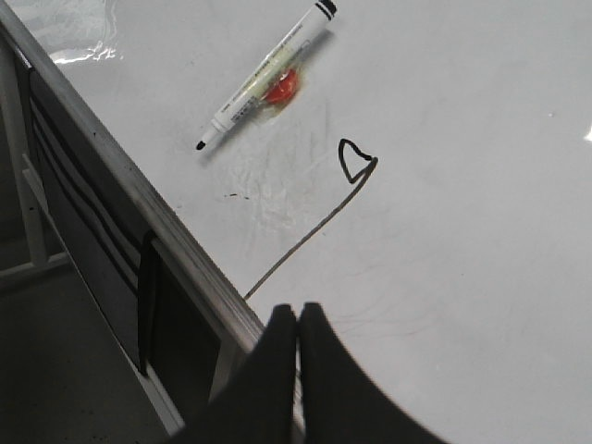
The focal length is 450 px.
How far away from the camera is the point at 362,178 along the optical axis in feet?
0.948

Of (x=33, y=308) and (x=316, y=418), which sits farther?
(x=33, y=308)

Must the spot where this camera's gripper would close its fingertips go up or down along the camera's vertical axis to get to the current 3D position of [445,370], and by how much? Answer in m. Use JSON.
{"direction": "down", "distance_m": 0.050}

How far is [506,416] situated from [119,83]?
39.5cm

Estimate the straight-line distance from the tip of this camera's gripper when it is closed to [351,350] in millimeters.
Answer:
154

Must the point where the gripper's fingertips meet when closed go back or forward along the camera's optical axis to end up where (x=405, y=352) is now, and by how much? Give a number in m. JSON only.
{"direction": "forward", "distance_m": 0.131}

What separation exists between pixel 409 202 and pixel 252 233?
0.353 ft

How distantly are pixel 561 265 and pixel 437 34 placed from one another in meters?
0.162

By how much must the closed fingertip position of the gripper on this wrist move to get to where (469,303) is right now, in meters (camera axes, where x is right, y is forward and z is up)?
(0.089, 0.125, -0.017)

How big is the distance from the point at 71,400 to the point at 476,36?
1.143 meters

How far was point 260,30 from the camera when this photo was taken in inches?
14.32

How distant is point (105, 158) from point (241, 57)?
0.145 metres

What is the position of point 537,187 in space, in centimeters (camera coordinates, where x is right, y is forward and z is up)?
(12.7, 24.4, 1.3)

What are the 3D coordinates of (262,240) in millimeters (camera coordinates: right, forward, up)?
(-25, 306, -19)

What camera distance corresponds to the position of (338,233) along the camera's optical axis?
285 millimetres

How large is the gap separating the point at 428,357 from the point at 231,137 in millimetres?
208

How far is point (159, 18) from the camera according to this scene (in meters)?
0.421

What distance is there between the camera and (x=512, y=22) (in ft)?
0.906

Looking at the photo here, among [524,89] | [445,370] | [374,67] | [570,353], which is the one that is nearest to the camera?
[570,353]

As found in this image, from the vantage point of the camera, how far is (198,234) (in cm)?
33.0

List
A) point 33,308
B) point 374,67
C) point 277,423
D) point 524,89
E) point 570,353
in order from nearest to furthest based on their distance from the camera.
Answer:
1. point 277,423
2. point 570,353
3. point 524,89
4. point 374,67
5. point 33,308

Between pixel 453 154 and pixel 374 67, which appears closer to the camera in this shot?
pixel 453 154

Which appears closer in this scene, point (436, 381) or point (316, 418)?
point (316, 418)

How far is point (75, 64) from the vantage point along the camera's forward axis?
0.455 meters

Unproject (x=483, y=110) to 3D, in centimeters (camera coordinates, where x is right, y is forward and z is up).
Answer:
(10.8, 26.9, 6.0)

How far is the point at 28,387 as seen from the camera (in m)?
1.098

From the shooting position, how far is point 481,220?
0.825 feet
